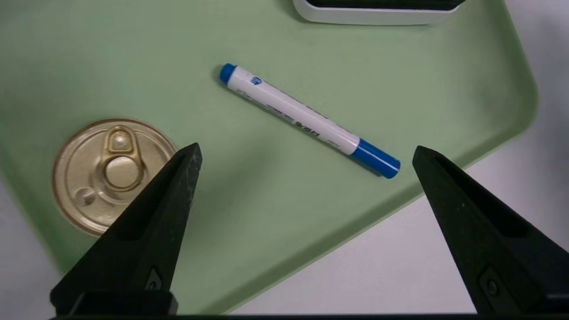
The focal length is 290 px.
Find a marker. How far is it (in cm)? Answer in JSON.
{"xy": [302, 118], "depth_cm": 19.7}
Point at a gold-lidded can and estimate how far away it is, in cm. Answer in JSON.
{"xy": [113, 174], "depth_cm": 15.6}
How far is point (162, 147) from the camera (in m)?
0.161
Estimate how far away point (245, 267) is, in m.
0.204
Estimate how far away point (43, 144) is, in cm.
17.8
